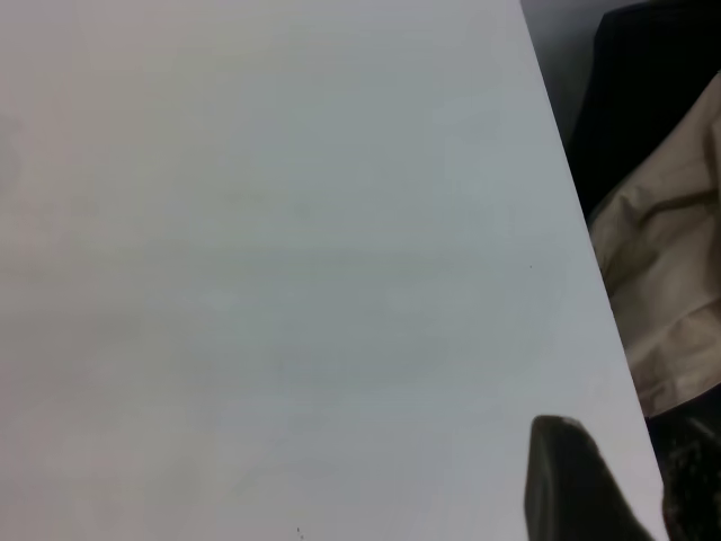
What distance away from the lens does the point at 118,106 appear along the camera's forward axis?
22.28 inches

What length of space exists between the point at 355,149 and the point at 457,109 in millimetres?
106

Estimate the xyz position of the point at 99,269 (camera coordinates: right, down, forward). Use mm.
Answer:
(-181, -5, 490)

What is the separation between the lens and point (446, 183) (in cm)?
56.9

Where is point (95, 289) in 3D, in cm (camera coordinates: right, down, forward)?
(-18.1, 0.9, 48.3)

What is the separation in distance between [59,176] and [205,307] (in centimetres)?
15.9

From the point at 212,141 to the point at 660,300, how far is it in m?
0.46

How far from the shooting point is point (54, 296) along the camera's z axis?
0.48m

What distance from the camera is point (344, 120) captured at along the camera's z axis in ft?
1.93

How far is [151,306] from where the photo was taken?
18.96 inches

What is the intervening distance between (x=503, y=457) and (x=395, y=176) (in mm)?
238

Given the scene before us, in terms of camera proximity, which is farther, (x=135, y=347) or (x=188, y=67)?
(x=188, y=67)

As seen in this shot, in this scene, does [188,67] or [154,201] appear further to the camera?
[188,67]

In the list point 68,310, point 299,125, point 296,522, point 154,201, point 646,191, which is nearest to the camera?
point 296,522

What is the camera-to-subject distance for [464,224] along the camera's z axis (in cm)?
55.0

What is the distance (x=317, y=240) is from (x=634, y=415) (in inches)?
10.34

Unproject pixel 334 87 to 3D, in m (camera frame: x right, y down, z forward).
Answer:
(-0.018, -0.167, 0.606)

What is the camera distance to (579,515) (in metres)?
0.09

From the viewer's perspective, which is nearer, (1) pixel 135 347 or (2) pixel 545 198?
(1) pixel 135 347

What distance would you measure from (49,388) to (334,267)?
210mm

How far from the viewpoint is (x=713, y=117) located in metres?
0.69

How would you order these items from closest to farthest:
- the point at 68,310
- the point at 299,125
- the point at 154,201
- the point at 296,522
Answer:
the point at 296,522 → the point at 68,310 → the point at 154,201 → the point at 299,125

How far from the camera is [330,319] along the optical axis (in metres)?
0.49
